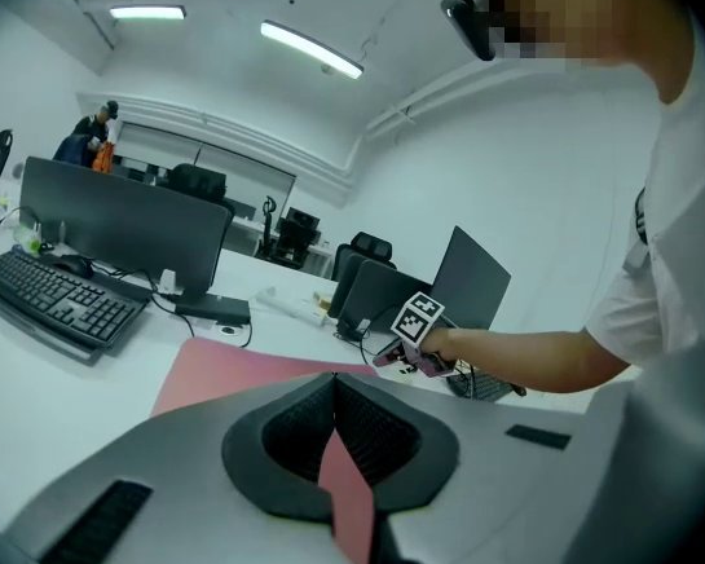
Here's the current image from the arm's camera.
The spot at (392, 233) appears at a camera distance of 218.6 cm.
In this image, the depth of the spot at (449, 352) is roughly 35.1 cm.
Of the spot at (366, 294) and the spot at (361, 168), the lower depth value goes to the spot at (366, 294).
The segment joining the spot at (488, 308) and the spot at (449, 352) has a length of 67.9 cm.
